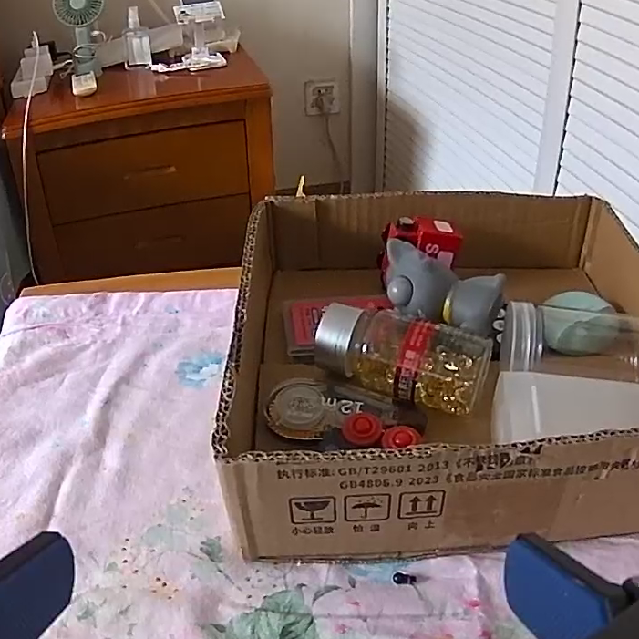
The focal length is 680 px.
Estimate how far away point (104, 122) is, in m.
1.076
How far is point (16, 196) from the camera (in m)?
1.149
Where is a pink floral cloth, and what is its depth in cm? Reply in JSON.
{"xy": [87, 427], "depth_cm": 40.2}
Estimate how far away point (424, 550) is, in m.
0.316
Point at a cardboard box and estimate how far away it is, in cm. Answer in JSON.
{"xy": [461, 492], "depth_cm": 28.7}
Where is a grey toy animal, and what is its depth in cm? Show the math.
Position in the image: (426, 287)
Edges: (388, 272), (497, 310)
Size in pixels = sqrt((497 - 388)^2 + (310 - 272)^2) = 115 px
Actual size: about 6.8 cm
Depth = focal length * actual size / size in pixels = 680 * 6.8 / 115 = 40.2 cm
